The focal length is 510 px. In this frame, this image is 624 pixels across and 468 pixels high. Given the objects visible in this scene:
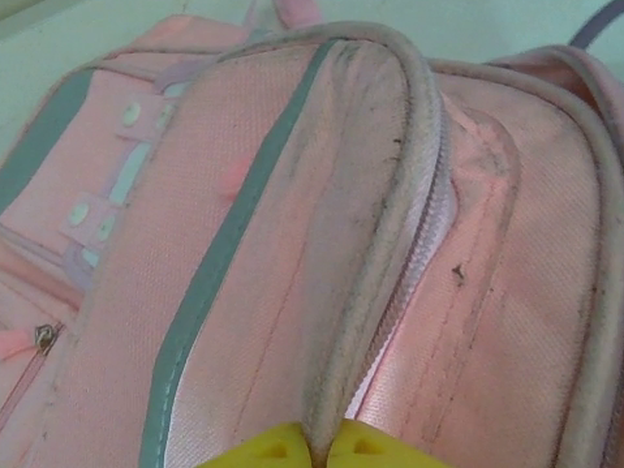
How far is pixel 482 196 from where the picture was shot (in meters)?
0.111

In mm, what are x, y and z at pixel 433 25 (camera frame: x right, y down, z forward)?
(101, -174, 435)

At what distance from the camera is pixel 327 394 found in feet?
0.275

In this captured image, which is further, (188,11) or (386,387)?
(188,11)

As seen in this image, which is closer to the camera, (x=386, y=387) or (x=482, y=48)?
(x=386, y=387)

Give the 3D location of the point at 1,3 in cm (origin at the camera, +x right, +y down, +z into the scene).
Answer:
(-25.8, -19.1, 43.1)

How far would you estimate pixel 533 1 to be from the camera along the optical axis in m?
0.450

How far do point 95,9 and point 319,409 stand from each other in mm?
444

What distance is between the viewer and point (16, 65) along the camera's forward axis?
40.6 cm

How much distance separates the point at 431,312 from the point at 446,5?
41.0 cm

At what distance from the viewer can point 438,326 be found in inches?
4.07

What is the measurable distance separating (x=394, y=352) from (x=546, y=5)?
0.453m

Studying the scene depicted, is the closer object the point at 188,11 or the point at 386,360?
the point at 386,360

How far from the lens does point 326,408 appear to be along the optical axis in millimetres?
83

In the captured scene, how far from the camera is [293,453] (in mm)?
77

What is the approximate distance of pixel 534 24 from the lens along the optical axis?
17.39 inches

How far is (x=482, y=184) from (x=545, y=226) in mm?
16

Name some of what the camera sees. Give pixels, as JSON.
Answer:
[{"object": "backpack", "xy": [390, 210]}]
